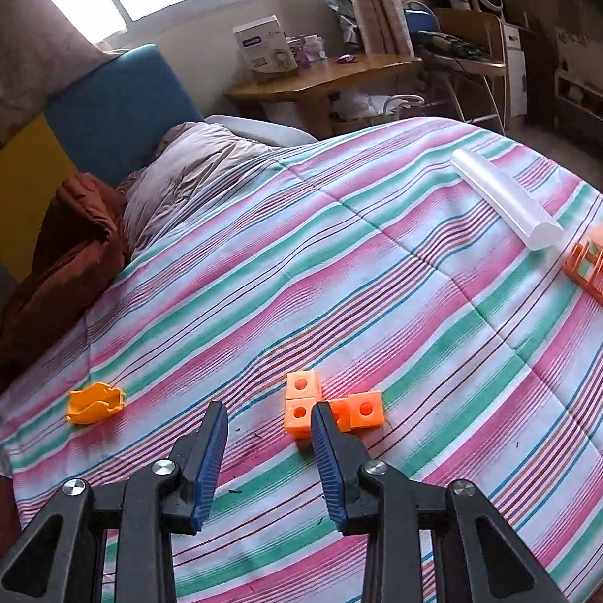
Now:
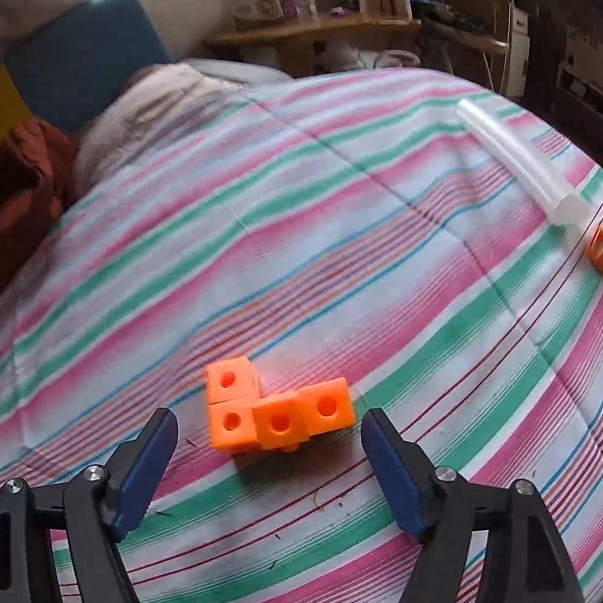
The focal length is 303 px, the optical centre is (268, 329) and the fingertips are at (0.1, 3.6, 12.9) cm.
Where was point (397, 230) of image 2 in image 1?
[402, 274]
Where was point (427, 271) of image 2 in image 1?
[423, 304]
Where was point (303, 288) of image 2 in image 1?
[336, 322]
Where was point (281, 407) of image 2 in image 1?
[335, 406]
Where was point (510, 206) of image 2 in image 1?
[494, 241]
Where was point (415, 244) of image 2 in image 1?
[416, 284]
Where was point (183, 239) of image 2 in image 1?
[241, 288]
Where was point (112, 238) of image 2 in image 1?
[178, 287]
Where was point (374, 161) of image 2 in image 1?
[385, 218]
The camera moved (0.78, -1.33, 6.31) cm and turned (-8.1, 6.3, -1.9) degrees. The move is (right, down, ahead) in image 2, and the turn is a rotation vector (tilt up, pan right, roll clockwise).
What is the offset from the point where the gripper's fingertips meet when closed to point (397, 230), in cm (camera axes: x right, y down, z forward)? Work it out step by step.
In image 1: (402, 274)
Lens distortion: too large to triangulate
Estimated depth ≈ 16.5 cm
Right of the camera ≈ 7.8 cm
Down from the camera ≈ -6.0 cm
Offset = (right, down, depth) - fingertips = (7.8, -6.0, 16.5) - (0.1, 3.6, 12.9) = (7.7, -9.6, 3.6) cm
Between the fingers? no
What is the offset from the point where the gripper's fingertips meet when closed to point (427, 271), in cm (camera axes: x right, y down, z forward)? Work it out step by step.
In image 1: (423, 304)
Lens distortion: too large to triangulate
Estimated depth ≈ 14.8 cm
Right of the camera ≈ 8.7 cm
Down from the camera ≈ -3.2 cm
Offset = (right, down, depth) - fingertips = (8.7, -3.2, 14.8) - (0.1, 3.6, 12.9) = (8.6, -6.8, 1.9) cm
Between the fingers? no
